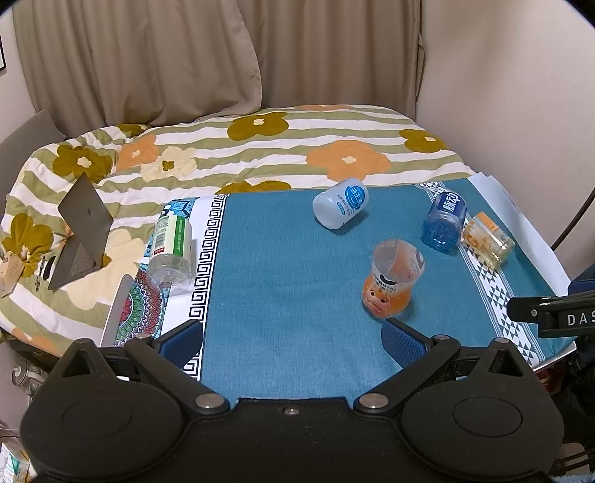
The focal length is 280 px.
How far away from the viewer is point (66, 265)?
0.649 metres

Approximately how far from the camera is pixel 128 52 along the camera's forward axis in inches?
37.77

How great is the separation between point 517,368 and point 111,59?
1739 mm

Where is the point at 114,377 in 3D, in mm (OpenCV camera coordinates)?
(-51, 35, 63)

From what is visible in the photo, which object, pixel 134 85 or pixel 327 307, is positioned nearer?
pixel 327 307

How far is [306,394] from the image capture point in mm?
279

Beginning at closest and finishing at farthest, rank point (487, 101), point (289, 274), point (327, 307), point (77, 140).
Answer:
1. point (327, 307)
2. point (289, 274)
3. point (487, 101)
4. point (77, 140)

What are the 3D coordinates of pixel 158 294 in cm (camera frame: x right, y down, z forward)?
(-19.6, 5.4, 37.3)

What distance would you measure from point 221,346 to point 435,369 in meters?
0.290

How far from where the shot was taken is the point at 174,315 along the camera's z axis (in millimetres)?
349

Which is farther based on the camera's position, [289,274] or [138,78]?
[138,78]

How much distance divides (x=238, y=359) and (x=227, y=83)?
1.363 m

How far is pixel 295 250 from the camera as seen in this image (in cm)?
41.5

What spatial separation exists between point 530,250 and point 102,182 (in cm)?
138.6

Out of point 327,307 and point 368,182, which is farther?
point 368,182

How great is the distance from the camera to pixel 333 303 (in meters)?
0.354

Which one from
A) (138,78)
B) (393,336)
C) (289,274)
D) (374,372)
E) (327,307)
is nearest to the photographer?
(393,336)

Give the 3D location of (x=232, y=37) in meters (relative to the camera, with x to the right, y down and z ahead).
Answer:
(-0.271, -1.004, 0.947)

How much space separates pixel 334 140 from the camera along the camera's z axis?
1.005 m

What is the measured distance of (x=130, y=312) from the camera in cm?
33.9

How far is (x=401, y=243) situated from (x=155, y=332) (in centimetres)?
32.9

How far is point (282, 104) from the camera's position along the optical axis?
54.32 inches

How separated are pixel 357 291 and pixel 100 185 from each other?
1.107 metres
